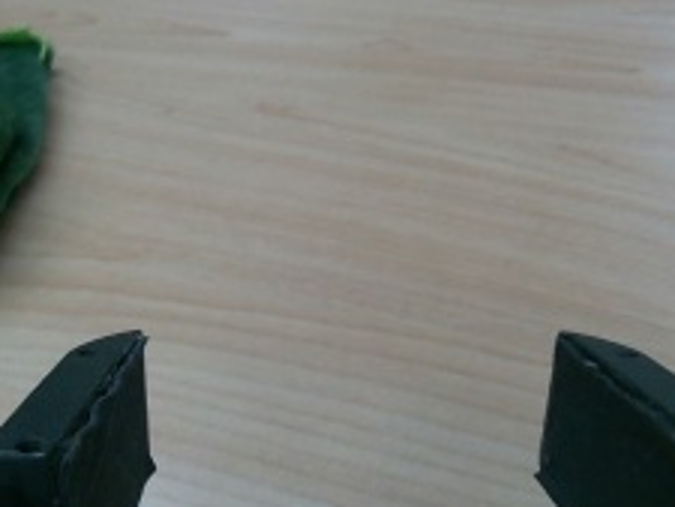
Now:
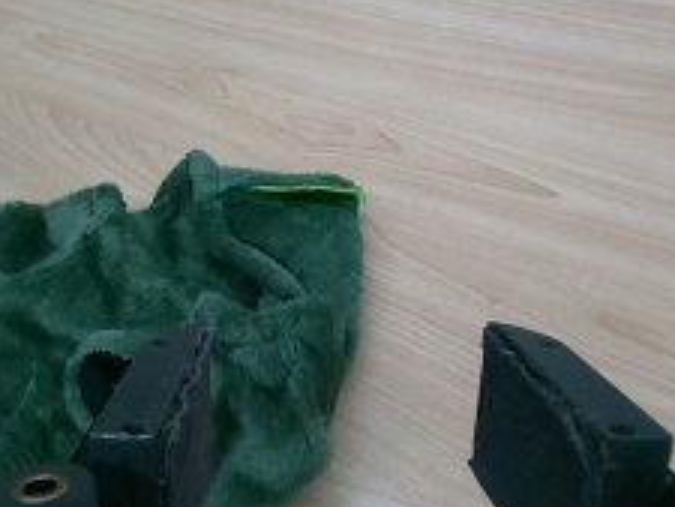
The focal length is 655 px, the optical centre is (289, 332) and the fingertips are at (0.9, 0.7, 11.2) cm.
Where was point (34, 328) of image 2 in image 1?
out of view
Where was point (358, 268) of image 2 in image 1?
[37, 89]
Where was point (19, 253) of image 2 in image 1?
out of view
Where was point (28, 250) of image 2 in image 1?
out of view
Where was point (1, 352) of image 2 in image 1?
out of view
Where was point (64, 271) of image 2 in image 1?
out of view
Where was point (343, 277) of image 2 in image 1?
[20, 93]
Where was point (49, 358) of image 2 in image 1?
out of view
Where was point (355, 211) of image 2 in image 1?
[37, 52]
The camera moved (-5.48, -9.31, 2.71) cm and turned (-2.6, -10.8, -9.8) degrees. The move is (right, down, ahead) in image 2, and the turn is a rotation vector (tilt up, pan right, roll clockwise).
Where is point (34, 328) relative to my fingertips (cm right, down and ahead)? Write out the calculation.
In image 1: out of view, so can't triangulate
Depth by eye ≈ 22.1 cm
Right of the camera = (x - centre x) × depth / focal length = (34 - 289) × 22.1 / 655 = -8.6 cm
Down from the camera = (y - centre y) × depth / focal length = (328 - 332) × 22.1 / 655 = -0.1 cm
Offset = (right, down, depth) - fingertips = (-8.6, -0.1, 22.1) - (0.9, 0.7, 11.2) = (-9.5, -0.8, 10.9) cm
Is that point where the fingertips would close? no
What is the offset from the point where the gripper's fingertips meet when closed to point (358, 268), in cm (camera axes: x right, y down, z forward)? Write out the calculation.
In image 1: (37, 89)
Lens distortion: small
Corrected for the turn = (37, 89) rotated by (2.6, 10.8, 9.8) degrees = (212, 39)
Parallax in y = 39 - 268 = -229 px
Pixels from centre = 39 - 332 = -293 px
Depth = (focal length × move down - pixels from centre × move ahead) / parallax = (655 × (-9.31) - (-293) × 2.71) / (-229) = (-6098.05 - (-794.03)) / (-229) = -5304.02 / (-229) = 23.2 cm
Right of the camera = (x - centre x) × depth / focal length = (358 - 289) × 23.2 / 655 = 2.4 cm
Down from the camera = (y - centre y) × depth / focal length = (268 - 332) × 23.2 / 655 = -2.3 cm
Offset = (right, down, depth) - fingertips = (2.4, -2.3, 23.2) - (0.9, 0.7, 11.2) = (1.5, -3.0, 12.0) cm
Is that point where the fingertips would close? no
